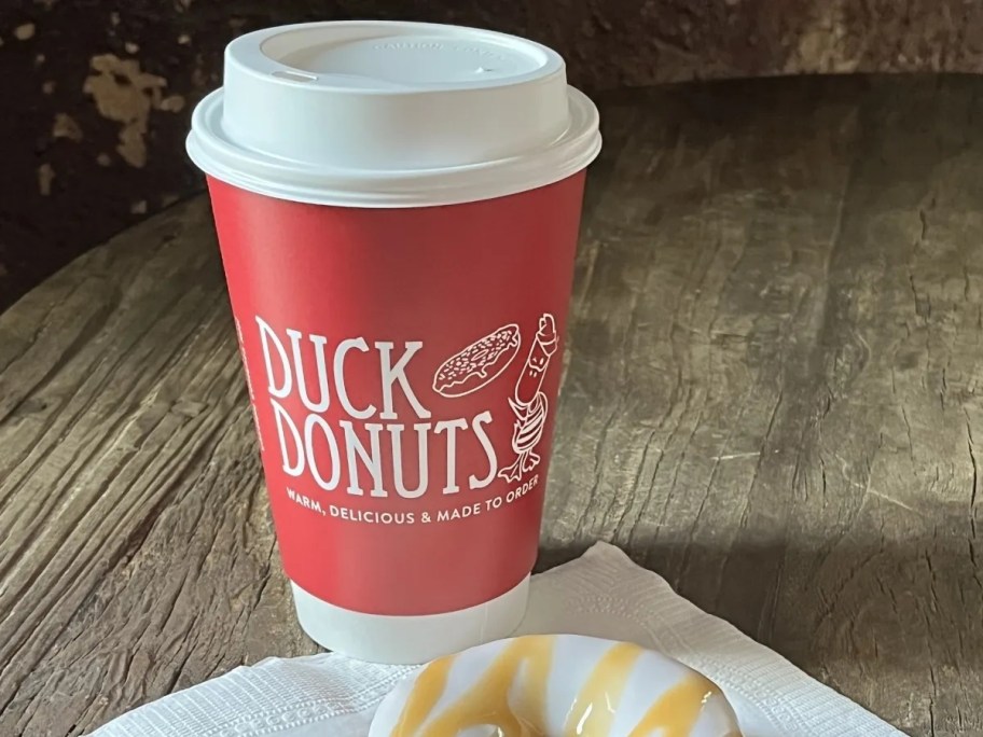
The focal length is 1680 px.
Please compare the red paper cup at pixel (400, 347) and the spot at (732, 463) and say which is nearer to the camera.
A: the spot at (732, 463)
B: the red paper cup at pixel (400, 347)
B
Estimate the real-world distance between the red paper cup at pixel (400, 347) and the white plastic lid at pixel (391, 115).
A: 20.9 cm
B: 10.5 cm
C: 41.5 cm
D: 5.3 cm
D
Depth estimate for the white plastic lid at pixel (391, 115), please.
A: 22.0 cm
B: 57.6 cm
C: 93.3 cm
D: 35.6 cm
D
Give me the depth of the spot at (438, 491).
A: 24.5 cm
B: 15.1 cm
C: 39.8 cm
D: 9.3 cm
C
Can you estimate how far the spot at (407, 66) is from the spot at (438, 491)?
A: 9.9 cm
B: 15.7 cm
A
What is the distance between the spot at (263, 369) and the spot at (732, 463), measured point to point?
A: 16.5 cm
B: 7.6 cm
A
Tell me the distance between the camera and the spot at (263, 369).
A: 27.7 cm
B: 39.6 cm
B
